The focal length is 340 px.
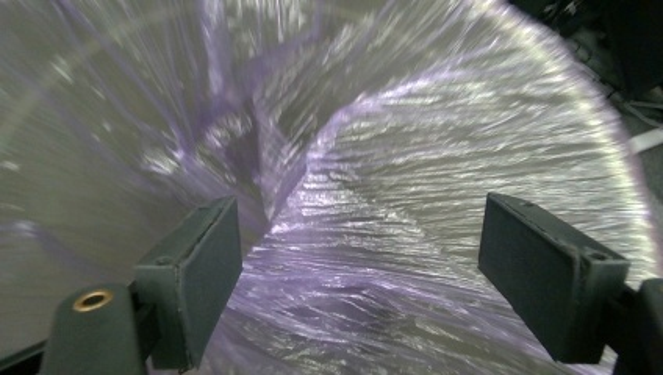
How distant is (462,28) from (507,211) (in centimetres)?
9.6

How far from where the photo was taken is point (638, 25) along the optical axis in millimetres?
1395

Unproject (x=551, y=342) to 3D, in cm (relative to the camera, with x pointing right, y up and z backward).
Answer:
(4.7, -3.3, -7.2)

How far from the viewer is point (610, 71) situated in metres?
1.570

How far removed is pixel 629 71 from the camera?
4.540ft

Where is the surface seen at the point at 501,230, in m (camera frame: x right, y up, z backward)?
(0.045, -0.011, -0.090)

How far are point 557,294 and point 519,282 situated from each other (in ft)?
0.043

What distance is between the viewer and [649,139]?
1418 millimetres

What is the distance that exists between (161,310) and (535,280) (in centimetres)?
7.9

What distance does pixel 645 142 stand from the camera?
140.8 cm

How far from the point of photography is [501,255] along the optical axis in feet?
0.297

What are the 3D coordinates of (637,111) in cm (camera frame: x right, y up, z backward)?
(136.8, 33.9, -150.9)

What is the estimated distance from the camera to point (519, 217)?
8.2 centimetres

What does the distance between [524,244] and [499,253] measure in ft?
0.039

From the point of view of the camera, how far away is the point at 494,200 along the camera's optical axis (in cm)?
9.3

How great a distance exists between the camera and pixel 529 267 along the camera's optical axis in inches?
3.10
